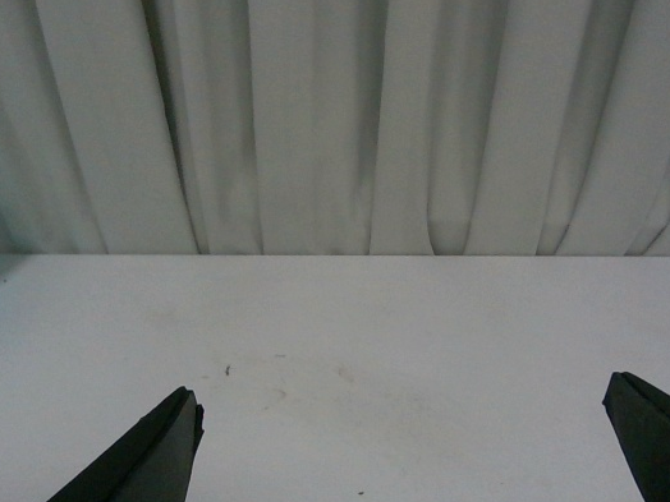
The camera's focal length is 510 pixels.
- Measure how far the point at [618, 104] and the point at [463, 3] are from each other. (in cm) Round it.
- 20 cm
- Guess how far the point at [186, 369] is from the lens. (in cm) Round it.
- 48 cm
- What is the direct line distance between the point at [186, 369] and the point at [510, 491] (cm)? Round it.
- 30 cm
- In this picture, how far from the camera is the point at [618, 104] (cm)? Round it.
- 55 cm
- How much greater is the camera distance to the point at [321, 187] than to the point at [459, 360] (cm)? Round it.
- 12 cm
